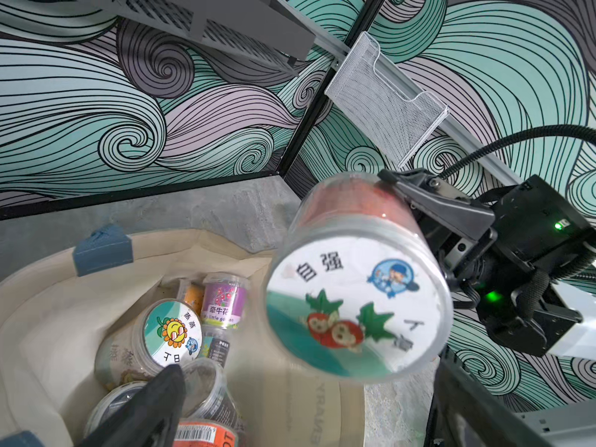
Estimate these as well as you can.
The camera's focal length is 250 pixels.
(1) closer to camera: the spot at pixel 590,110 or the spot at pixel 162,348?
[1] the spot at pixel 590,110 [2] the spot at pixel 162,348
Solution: 2
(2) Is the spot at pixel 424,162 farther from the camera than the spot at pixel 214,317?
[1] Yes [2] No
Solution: 1
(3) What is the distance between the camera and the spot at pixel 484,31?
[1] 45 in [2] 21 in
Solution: 2
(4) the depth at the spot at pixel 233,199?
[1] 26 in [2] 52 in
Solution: 1
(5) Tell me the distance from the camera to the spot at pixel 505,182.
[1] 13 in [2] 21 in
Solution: 2
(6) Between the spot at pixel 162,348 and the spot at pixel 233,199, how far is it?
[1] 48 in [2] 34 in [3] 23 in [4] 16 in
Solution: 4
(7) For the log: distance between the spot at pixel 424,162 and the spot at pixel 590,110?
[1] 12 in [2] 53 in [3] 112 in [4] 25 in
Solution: 1
